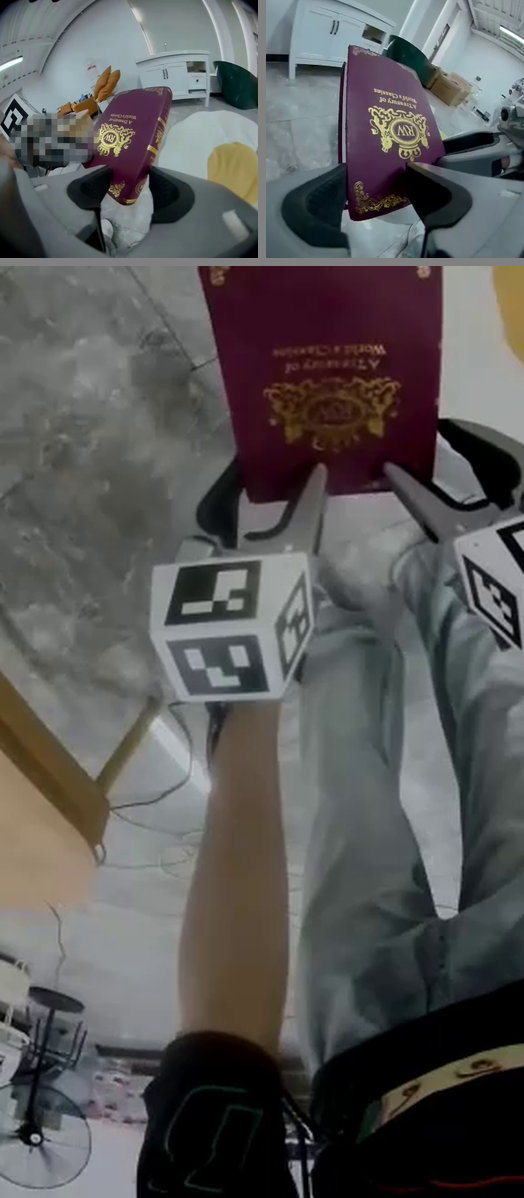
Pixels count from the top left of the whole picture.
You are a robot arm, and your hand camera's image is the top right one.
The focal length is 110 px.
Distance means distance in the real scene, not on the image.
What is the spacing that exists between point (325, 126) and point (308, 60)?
641 mm

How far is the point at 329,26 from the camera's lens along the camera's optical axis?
59.4cm

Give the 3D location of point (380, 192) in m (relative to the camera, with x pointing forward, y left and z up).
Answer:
(0.090, 0.011, -0.053)

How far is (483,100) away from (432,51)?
272.7 cm

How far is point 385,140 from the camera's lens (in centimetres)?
10.5

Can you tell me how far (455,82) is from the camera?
7.447ft

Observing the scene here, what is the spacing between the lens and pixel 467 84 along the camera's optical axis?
7.614 feet

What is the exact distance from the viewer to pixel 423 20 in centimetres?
173.4

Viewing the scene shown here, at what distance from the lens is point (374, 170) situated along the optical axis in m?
0.093

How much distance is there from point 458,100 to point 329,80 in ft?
8.397

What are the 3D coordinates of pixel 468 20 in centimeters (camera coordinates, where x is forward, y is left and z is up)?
(241.2, -250.9, 326.1)

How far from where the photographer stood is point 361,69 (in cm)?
10.9

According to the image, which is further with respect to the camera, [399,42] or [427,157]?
[399,42]

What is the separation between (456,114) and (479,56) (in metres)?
3.216

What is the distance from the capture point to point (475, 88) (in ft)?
11.542

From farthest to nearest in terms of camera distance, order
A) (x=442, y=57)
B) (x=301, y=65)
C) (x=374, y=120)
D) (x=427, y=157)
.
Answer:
(x=442, y=57), (x=301, y=65), (x=427, y=157), (x=374, y=120)

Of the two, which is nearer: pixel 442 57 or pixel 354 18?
pixel 354 18
